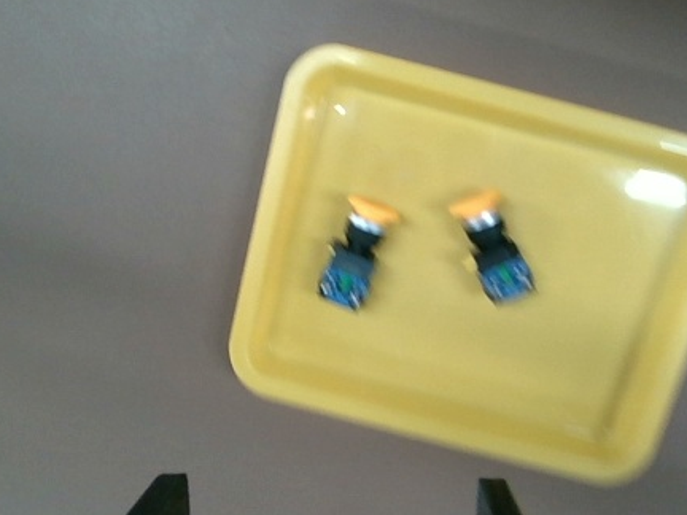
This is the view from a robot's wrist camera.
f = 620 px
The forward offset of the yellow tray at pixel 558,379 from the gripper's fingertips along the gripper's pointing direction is 319 mm.
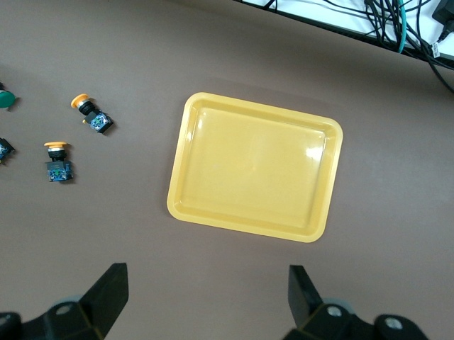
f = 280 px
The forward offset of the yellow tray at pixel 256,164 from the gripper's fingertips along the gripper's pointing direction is 433 mm.
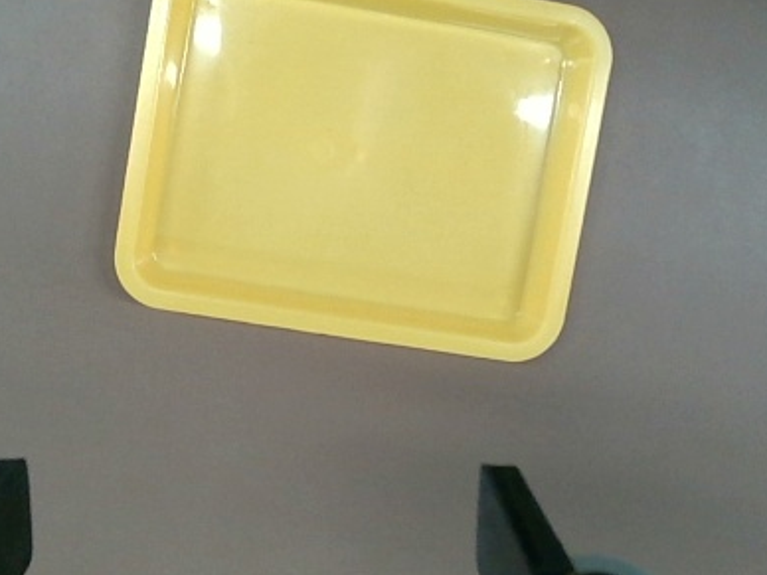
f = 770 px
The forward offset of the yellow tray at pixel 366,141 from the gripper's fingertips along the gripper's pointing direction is 424 mm.
